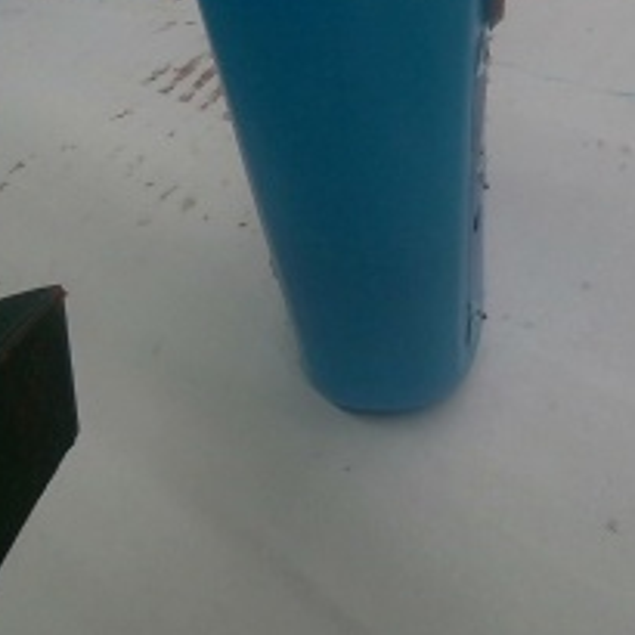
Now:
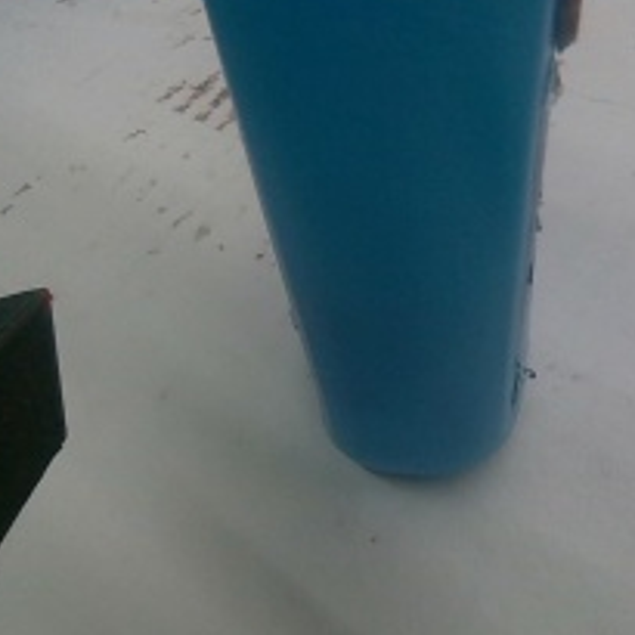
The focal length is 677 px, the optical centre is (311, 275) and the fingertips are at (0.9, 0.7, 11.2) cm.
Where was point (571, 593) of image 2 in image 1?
[520, 506]
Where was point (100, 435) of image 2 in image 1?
[99, 387]
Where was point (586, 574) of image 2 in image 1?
[534, 491]
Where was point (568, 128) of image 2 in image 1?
[524, 104]
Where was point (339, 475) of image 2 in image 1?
[315, 414]
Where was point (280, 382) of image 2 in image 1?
[261, 335]
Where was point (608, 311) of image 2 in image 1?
[557, 267]
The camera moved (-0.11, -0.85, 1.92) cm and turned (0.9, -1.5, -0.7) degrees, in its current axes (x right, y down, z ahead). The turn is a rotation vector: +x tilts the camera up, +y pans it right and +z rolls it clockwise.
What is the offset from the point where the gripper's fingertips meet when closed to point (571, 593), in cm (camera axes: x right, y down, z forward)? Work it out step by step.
In image 1: (520, 506)
Lens distortion: small
With the camera's turn undone = (520, 506) rotated by (-0.9, 1.5, 0.7) degrees = (538, 523)
Shift in y = 523 - 593 = -70 px
Pixels from centre = 523 - 275 = 248 px
Depth = (focal length * move down - pixels from centre * move ahead) / shift = (677 * (-0.85) - 248 * 1.92) / (-70) = (-575.45 - 476.16) / (-70) = -1051.61 / (-70) = 15.0 cm
Right of the camera = (x - centre x) * depth / focal length = (571 - 311) * 15.0 / 677 = 5.8 cm
Down from the camera = (y - centre y) * depth / focal length = (593 - 275) * 15.0 / 677 = 7.0 cm
From the fingertips = (right, down, depth) - fingertips = (5.8, 7.0, 15.0) - (0.9, 0.7, 11.2) = (4.9, 6.3, 3.8) cm
Between the fingers? no
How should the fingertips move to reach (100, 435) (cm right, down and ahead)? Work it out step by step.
In image 1: (99, 387)
Lens distortion: small
With the camera's turn undone = (99, 387) rotated by (-0.9, 1.5, 0.7) degrees = (116, 395)
Shift in y = 395 - 435 = -40 px
Pixels from centre = 395 - 275 = 120 px
Depth = (focal length * move down - pixels from centre * move ahead) / shift = (677 * (-0.85) - 120 * 1.92) / (-40) = (-575.45 - 230.4) / (-40) = -805.85 / (-40) = 20.1 cm
Right of the camera = (x - centre x) * depth / focal length = (100 - 311) * 20.1 / 677 = -6.3 cm
Down from the camera = (y - centre y) * depth / focal length = (435 - 275) * 20.1 / 677 = 4.8 cm
From the fingertips = (right, down, depth) - fingertips = (-6.3, 4.8, 20.1) - (0.9, 0.7, 11.2) = (-7.2, 4.1, 8.9) cm
Between the fingers? no
